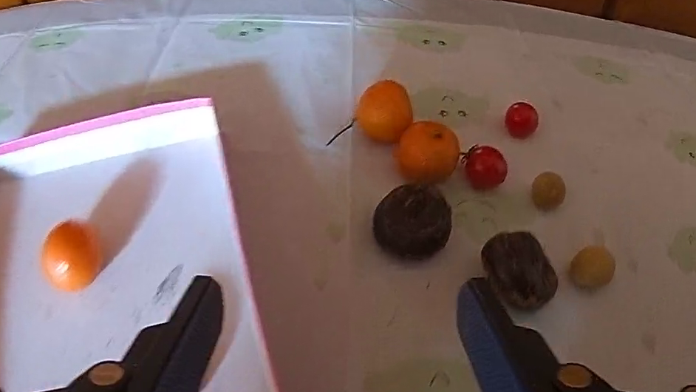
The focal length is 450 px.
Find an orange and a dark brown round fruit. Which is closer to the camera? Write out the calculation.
Orange: pixel (430, 149), depth ≈ 26.5 cm
Dark brown round fruit: pixel (414, 216), depth ≈ 23.8 cm
Comparison: 23.8 < 26.5
Closer to the camera: dark brown round fruit
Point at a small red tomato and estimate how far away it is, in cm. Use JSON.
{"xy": [483, 163], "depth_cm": 27.4}
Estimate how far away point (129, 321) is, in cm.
20.3
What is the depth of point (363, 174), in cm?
28.4
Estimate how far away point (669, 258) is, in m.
0.247
